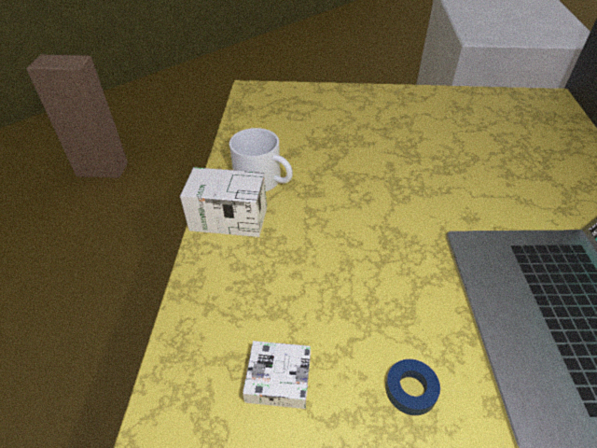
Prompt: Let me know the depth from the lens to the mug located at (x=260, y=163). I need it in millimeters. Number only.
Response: 755

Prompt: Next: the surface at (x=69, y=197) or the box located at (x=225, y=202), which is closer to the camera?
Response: box located at (x=225, y=202)

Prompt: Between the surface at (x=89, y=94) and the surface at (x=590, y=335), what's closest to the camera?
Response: surface at (x=590, y=335)

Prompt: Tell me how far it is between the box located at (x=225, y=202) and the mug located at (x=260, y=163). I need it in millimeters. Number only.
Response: 116

